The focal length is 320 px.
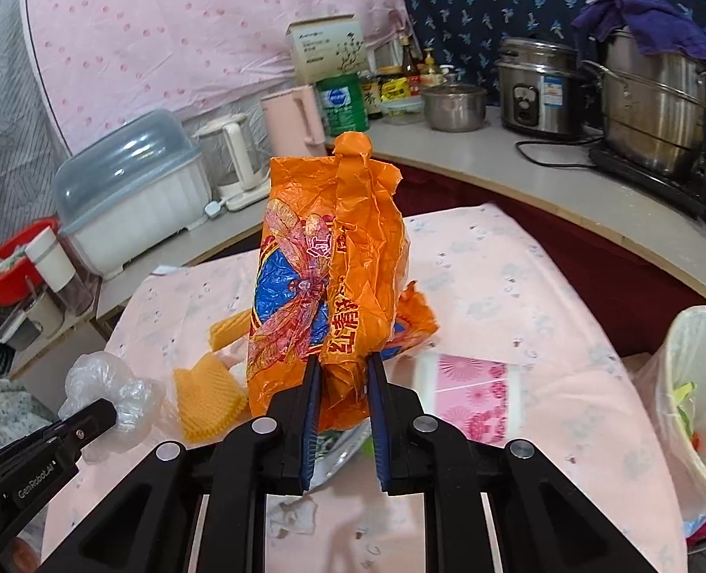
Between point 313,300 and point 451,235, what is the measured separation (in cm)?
32.9

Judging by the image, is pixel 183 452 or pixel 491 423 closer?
pixel 183 452

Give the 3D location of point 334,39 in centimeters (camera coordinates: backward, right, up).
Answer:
(-67.5, -4.5, 68.0)

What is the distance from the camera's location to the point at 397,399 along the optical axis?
0.092 m

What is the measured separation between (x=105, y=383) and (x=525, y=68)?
2.905ft

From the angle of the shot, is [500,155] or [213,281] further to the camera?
[500,155]

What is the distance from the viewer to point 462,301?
33.3 centimetres

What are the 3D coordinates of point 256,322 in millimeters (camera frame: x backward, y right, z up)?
(-143, -45, -17)

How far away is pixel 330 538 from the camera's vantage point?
177 mm

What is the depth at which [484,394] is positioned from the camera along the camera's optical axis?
207mm

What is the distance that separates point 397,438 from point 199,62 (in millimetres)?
981

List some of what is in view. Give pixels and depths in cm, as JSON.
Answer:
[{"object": "orange bag", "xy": [331, 270], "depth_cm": 13.5}]

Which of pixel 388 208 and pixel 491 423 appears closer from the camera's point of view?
pixel 388 208

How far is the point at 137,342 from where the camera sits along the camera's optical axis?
391 mm

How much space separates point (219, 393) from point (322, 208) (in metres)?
0.192

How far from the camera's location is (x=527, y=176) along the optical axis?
0.473 meters

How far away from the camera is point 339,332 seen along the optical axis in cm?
11.6

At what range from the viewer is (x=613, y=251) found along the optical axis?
0.355 meters
